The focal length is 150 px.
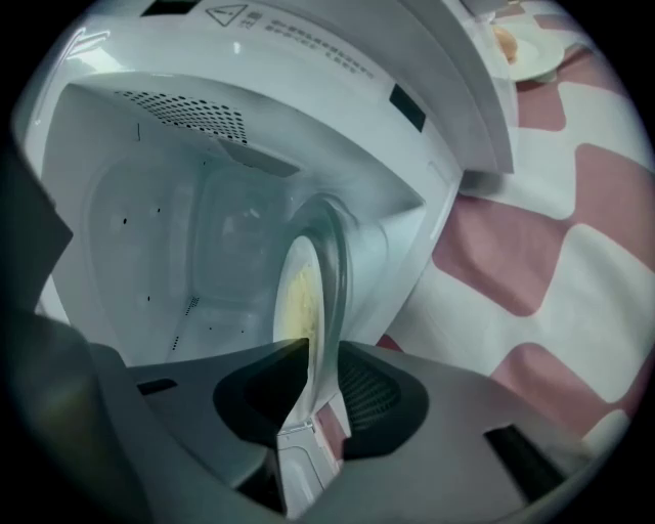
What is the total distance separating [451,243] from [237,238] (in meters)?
0.304

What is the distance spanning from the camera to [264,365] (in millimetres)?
61

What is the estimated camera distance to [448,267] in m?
0.093

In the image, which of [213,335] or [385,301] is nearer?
[385,301]

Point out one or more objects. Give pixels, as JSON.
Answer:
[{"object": "plate", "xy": [302, 308]}]

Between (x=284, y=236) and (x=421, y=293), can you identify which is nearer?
(x=421, y=293)

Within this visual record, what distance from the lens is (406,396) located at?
0.133 feet

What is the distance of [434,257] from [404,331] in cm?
6.4

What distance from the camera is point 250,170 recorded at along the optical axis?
0.714ft

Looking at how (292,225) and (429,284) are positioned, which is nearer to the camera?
(429,284)

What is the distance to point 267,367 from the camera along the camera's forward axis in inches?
2.40

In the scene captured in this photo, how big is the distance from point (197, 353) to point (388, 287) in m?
0.297

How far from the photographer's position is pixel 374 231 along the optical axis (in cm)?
10.4

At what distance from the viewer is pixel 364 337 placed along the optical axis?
119mm

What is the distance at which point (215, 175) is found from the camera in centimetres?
19.7

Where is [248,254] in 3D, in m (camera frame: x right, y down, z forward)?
(-0.152, -0.015, 0.279)

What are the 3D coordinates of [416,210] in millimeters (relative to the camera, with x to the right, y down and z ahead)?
(49, -29, 77)

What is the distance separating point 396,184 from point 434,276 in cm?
7.5
